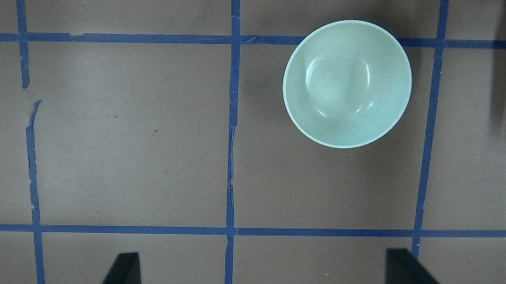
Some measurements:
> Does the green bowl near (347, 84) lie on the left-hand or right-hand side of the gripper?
Right.
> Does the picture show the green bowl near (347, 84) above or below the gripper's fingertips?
Above.
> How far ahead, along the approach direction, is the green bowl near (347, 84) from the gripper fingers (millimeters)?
321mm.
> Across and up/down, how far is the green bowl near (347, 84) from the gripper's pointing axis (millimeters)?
Right by 125mm / up by 58mm.
